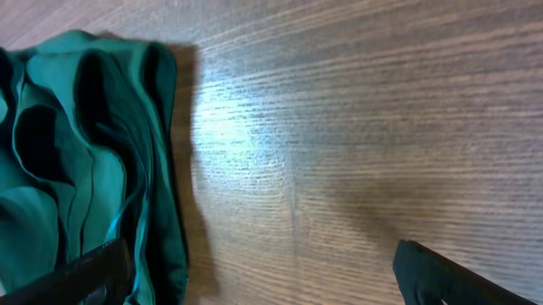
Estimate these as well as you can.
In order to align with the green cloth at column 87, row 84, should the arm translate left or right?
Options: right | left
left
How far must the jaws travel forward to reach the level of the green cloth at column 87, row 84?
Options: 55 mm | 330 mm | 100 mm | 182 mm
100 mm
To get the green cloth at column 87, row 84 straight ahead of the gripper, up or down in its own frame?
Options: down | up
up
